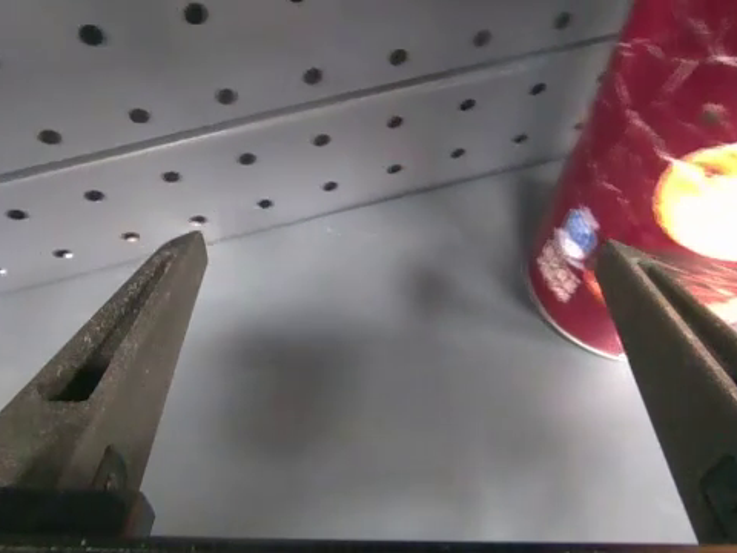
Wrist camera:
How far into the scene is the surface at (504,315), counting from the camera? Answer in mm. Leave out the unit.
Answer: 179
How far into the scene is the surface at (481,149), counting from the camera? Answer in mm. Leave out the unit.
Answer: 190
How far into the scene is the surface at (541,283), counting from the camera? Answer in mm. Leave out the unit.
Answer: 172
How far into the scene is the surface at (427,59), counting from the camera? Answer in mm. Leave out the unit.
Answer: 147
How far into the scene is the surface at (484,412), counting from the camera? Answer in mm. Leave out the unit.
Answer: 163
How far into the scene is the surface at (315,148), counting from the camera? Answer in mm. Leave out the unit.
Answer: 165
The surface at (541,283) to the surface at (484,412), how far? Answer in mm. Leave out the unit.
Answer: 48
